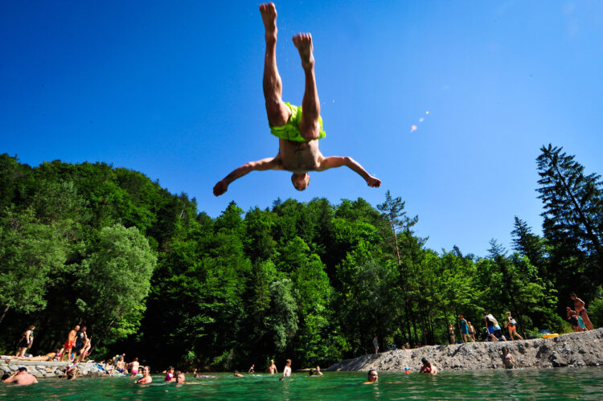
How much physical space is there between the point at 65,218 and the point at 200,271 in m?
13.2

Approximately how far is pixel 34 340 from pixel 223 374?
55.5 ft

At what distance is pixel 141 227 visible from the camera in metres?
42.1

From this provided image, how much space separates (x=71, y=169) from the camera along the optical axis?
47938 millimetres

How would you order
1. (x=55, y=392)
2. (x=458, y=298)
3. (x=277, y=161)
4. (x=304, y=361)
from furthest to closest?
(x=304, y=361)
(x=458, y=298)
(x=55, y=392)
(x=277, y=161)

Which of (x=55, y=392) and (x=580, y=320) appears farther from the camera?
(x=580, y=320)

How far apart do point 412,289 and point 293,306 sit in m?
11.3

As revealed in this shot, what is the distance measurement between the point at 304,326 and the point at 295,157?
103ft

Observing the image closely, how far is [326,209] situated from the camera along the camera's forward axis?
56.2 m

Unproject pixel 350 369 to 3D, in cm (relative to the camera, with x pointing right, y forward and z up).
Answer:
(364, 2408, -1263)

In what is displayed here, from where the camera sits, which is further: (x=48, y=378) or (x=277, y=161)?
(x=48, y=378)

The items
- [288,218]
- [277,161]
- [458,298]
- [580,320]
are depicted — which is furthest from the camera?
[288,218]

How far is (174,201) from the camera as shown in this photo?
4503 centimetres

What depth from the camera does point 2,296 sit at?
19859 millimetres

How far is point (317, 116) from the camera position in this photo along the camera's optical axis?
143 inches

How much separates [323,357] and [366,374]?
15023 millimetres

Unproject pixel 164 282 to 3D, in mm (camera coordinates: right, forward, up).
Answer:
(-14597, 34281, -8733)

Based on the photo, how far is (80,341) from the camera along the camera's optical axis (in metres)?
19.3

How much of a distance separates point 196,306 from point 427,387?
1076 inches

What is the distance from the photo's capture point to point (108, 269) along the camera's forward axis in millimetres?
24641

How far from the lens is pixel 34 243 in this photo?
22156 millimetres

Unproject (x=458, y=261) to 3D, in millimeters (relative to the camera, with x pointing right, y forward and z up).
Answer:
(17439, 35719, -6779)

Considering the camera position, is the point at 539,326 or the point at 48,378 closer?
the point at 48,378
